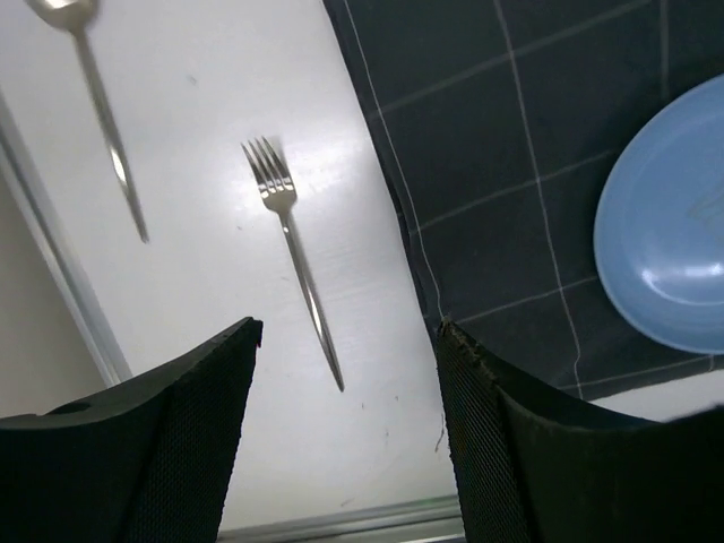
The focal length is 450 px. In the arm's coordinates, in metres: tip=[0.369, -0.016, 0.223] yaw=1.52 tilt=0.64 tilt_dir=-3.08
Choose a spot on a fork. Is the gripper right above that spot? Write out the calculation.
Fork: at (275, 183)
Where the gripper would land: (378, 232)
Error right in the picture ≈ -0.081 m
Error up in the picture ≈ 0.038 m
Picture right, in the arm's axes = (cos(yaw), sin(yaw)) = (cos(1.52), sin(1.52)) = (0.051, 0.999)
Picture up, in the arm's axes = (-sin(yaw), cos(yaw)) = (-0.999, 0.051)
Move = error right · picture right + error up · picture up = -0.081 · (0.051, 0.999) + 0.038 · (-0.999, 0.051) = (-0.042, -0.079) m
Target = tip + move = (0.369, -0.016) + (-0.042, -0.079) = (0.327, -0.095) m
Distance to move = √((-0.042)² + (-0.079)²) = 0.089 m
Lined up (within 0.02 m)? 0.089 ≥ 0.02, so no
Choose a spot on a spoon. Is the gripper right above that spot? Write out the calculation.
Spoon: at (69, 16)
Where the gripper would land: (378, 232)
Error right in the picture ≈ -0.224 m
Error up in the picture ≈ 0.157 m
Picture right, in the arm's axes = (cos(yaw), sin(yaw)) = (cos(1.52), sin(1.52)) = (0.051, 0.999)
Picture up, in the arm's axes = (-sin(yaw), cos(yaw)) = (-0.999, 0.051)
Move = error right · picture right + error up · picture up = -0.224 · (0.051, 0.999) + 0.157 · (-0.999, 0.051) = (-0.168, -0.216) m
Target = tip + move = (0.369, -0.016) + (-0.168, -0.216) = (0.201, -0.232) m
Distance to move = √((-0.168)² + (-0.216)²) = 0.274 m
Lined up (within 0.02 m)? 0.274 ≥ 0.02, so no
